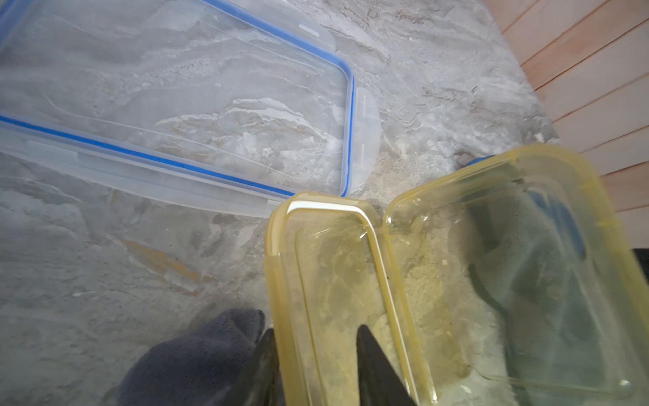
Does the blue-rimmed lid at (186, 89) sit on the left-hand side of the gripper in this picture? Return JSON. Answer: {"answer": true}
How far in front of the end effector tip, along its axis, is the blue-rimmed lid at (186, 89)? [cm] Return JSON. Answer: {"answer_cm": 12.5}
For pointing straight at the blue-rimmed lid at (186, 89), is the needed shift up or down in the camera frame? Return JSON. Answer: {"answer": "up"}
